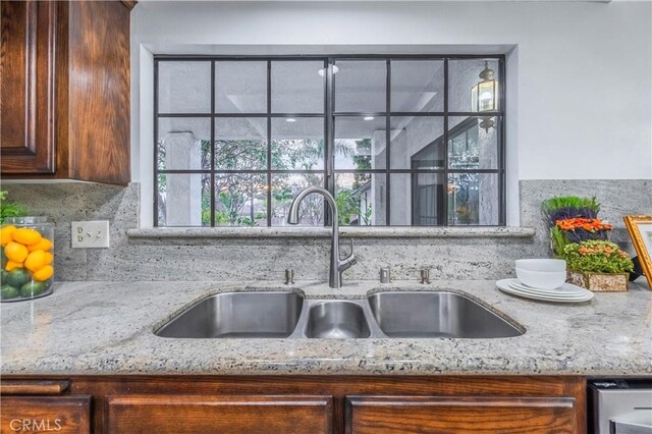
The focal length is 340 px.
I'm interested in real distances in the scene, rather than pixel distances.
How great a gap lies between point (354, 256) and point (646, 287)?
1070 millimetres

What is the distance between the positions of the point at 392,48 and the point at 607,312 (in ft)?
4.02

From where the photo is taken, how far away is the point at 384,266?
1381 mm

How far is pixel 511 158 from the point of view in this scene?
1.46m

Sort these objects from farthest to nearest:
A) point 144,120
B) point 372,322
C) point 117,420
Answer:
point 144,120
point 372,322
point 117,420

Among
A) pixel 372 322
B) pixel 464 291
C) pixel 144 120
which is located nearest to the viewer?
pixel 372 322

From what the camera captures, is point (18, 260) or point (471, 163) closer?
point (18, 260)

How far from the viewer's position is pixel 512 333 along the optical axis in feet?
2.98

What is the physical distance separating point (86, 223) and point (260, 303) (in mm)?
794

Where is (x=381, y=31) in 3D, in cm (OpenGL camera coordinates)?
(23, 78, -141)

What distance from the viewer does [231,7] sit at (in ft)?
4.62

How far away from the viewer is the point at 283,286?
1292 mm

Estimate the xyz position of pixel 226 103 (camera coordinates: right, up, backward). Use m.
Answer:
(-0.45, 0.52, -1.54)

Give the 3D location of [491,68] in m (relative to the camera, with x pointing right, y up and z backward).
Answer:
(0.75, 0.68, -1.54)

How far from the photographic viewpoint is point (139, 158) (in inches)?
55.3

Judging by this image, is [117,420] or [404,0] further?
[404,0]

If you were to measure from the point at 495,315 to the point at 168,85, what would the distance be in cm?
163

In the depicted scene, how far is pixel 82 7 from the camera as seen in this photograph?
1097 mm

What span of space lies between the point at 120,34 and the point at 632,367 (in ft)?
6.16

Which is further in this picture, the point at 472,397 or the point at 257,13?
the point at 257,13

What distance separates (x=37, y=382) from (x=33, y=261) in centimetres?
61

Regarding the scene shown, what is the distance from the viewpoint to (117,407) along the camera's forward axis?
70 cm

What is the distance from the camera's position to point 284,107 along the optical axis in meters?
1.54
